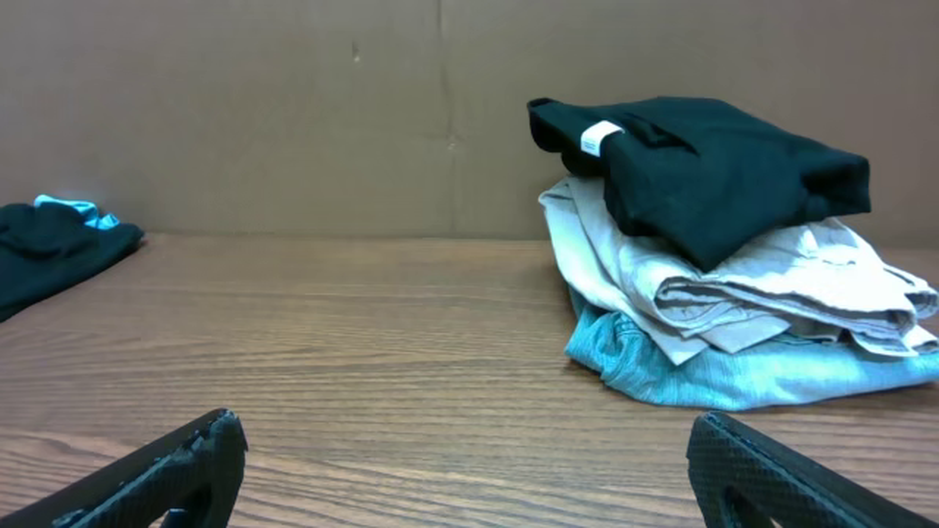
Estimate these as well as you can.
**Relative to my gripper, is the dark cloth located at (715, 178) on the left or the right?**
right

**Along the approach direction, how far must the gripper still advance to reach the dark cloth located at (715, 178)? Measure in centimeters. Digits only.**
26.5

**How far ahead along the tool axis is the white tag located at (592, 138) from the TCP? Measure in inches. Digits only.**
12.3

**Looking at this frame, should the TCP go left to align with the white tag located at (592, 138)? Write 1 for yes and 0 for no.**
0

